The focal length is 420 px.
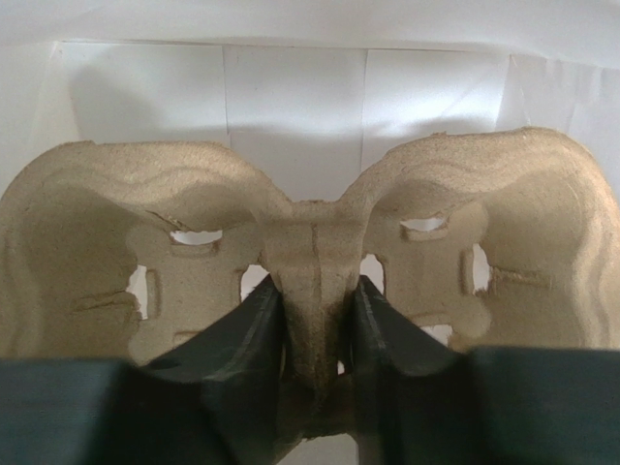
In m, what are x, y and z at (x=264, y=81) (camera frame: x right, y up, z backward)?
(-0.021, 0.071, -0.197)

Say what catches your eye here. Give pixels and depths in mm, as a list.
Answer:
- brown pulp two-cup carrier (489, 222): 164 mm

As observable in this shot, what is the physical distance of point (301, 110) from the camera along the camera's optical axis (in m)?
0.205

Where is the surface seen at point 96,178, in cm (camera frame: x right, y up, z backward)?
(-6.2, 1.6, -12.1)

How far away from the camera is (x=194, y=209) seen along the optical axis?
0.134 metres

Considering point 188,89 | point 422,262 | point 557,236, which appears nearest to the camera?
point 557,236

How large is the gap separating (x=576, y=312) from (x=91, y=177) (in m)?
0.161

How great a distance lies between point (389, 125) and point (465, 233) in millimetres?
76

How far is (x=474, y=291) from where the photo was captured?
0.553ft

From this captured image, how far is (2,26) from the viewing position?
0.176m

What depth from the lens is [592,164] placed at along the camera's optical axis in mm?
130

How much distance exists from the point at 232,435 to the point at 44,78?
0.191 meters

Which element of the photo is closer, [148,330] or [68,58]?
[148,330]

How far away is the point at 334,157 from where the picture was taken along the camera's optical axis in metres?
0.217

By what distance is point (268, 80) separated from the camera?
0.646 feet

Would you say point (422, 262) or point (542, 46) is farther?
point (542, 46)

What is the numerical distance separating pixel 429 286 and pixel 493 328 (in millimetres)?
32

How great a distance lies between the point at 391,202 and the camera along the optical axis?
0.469ft
